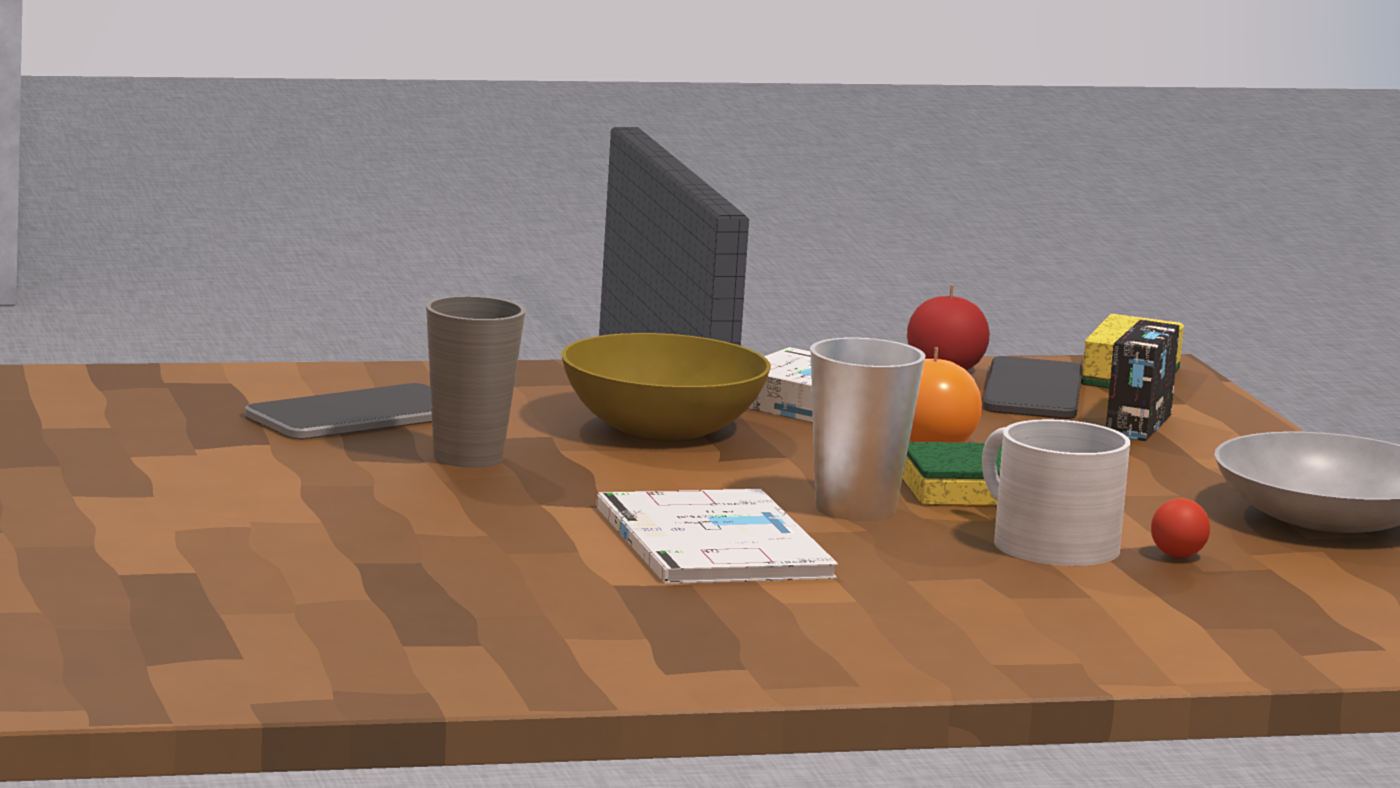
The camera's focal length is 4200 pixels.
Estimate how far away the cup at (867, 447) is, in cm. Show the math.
Actual size ≈ 12.9 cm
Opposite edges: (867, 338), (867, 520)
Size in the image = 520 - 338 = 182 px
Distance = focal length × actual size / size in the image = 4200 × 12.9 / 182 = 297.7 cm
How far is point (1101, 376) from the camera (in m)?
3.256
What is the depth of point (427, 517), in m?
2.812
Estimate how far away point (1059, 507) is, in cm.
278.7
